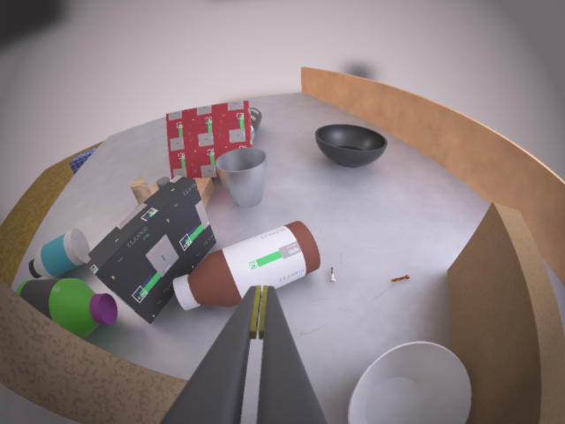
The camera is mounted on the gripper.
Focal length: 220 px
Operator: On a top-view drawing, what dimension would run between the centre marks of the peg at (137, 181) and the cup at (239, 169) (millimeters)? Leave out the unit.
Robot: 148
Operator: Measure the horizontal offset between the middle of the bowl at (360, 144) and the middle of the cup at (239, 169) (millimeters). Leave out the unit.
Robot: 212
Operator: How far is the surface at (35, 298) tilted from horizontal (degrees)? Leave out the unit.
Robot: 15
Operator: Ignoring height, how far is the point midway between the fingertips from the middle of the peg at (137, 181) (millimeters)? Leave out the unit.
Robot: 246
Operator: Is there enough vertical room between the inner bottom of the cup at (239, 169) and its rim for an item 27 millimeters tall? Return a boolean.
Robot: true
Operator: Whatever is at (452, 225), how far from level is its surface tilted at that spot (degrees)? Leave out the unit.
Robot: 0
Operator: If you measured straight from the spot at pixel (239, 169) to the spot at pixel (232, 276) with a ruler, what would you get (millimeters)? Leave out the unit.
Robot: 184
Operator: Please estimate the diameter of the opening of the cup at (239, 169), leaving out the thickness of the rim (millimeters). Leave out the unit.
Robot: 63
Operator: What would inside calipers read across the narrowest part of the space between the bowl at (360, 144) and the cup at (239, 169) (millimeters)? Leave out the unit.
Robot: 113
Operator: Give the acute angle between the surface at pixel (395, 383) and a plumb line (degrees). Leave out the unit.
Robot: 90
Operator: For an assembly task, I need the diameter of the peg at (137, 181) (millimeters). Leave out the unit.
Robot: 24
